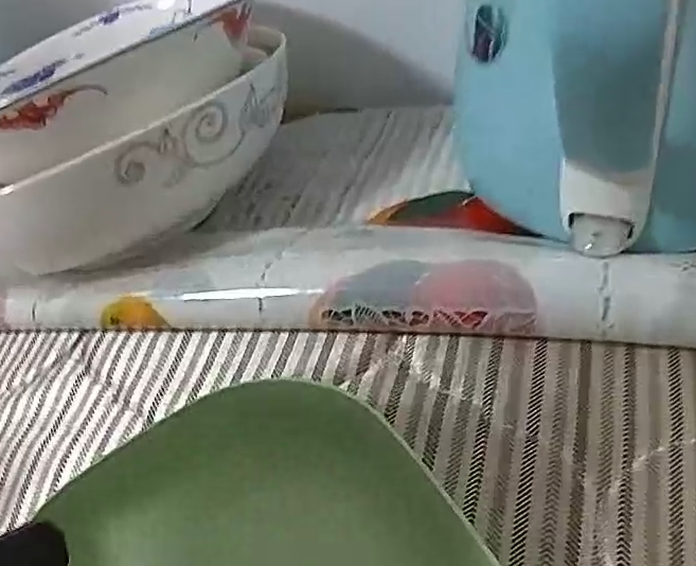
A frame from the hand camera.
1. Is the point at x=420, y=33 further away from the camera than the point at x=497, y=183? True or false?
true
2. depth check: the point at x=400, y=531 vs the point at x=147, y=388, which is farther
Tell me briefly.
Looks like the point at x=147, y=388.
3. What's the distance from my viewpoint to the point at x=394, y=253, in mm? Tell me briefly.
It's about 236 millimeters away.
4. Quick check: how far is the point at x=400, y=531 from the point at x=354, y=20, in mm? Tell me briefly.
About 305 millimeters.
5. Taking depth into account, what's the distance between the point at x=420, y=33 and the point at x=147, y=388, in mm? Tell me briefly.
About 248 millimeters, straight-line.
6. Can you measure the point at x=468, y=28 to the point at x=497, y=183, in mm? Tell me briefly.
Best guess: 66 millimeters.
